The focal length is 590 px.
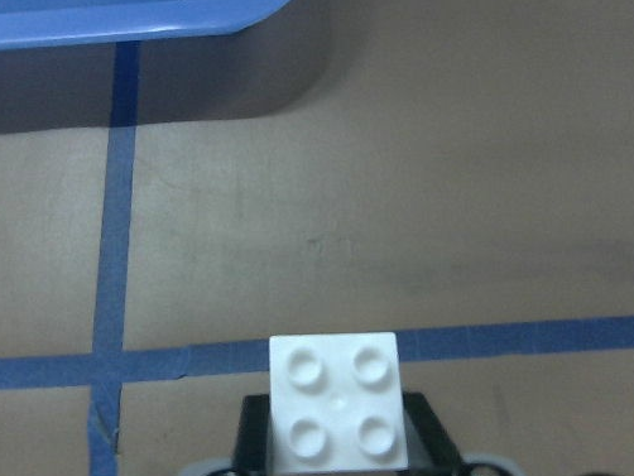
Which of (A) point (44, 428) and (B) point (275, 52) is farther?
(B) point (275, 52)

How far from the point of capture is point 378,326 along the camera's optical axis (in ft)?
0.613

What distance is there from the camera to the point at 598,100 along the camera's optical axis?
8.37 inches

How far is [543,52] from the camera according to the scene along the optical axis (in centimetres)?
22.0

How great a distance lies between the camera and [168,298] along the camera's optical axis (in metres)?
0.192

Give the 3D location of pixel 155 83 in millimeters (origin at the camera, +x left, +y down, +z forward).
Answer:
(62, -59, 221)

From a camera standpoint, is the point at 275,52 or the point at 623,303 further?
the point at 275,52

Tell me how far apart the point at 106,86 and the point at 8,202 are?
0.186 ft

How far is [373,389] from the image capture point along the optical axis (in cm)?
14.4

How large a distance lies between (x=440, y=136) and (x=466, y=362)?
7.9cm

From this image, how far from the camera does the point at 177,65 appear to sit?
8.83 inches

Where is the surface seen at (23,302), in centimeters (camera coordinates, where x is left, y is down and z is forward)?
(9.8, 2.2, 19.3)

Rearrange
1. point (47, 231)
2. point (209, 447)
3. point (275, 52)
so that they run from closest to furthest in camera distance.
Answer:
point (209, 447)
point (47, 231)
point (275, 52)

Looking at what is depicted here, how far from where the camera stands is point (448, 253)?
0.194 metres

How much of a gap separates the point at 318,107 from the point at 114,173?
78 mm

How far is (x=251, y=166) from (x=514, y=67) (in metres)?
0.104

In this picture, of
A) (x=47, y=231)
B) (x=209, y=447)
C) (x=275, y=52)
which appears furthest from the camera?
(x=275, y=52)

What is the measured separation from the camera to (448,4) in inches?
9.05

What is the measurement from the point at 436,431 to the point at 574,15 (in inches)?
6.77

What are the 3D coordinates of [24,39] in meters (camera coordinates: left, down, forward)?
(0.099, -0.067, 0.193)

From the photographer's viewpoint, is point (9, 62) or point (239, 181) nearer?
point (239, 181)

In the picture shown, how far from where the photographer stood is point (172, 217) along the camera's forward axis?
0.663ft

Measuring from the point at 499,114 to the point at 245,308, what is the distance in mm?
113
